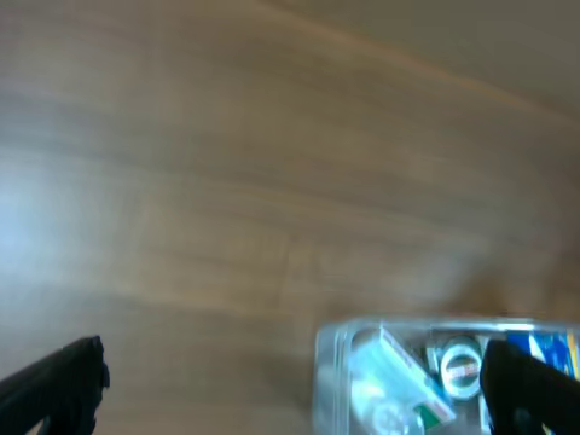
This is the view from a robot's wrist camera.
- How long would a straight line from pixel <561, 250> to pixel <5, 307> be? Use cm. Number only.
= 66.7
- How long would a straight line from pixel <494, 97> to pixel <183, 221> be? Use cm. Number only.
= 47.2
- How long would a straight line from pixel <430, 179> to pixel <279, 245> be? Use cm. Number only.
= 22.1
- Along the viewing direction, how far away is pixel <279, 245>? Use cm. Number only.
= 43.1
- What's the depth to pixel <5, 307>? Use cm. Number only.
= 35.0
